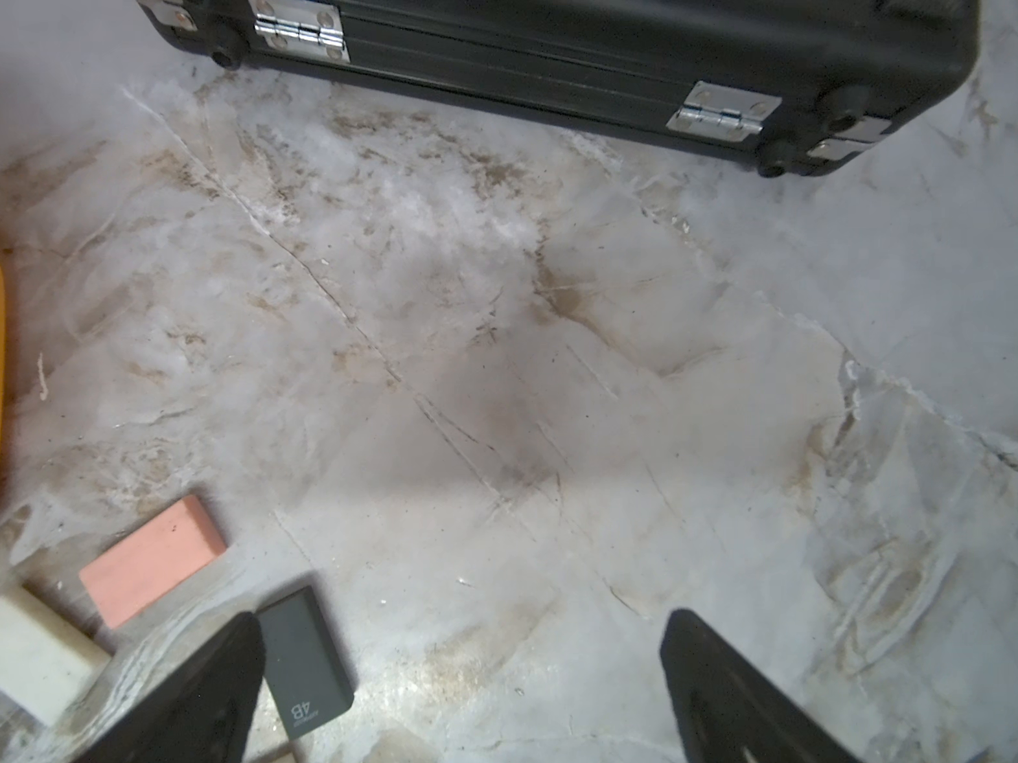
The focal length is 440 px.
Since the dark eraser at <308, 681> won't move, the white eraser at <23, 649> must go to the right in the image to meet it.
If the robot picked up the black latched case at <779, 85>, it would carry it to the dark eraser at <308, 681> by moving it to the left in the frame.
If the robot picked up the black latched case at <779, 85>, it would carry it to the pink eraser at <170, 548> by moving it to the left in the frame.
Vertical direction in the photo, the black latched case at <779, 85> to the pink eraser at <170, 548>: down.
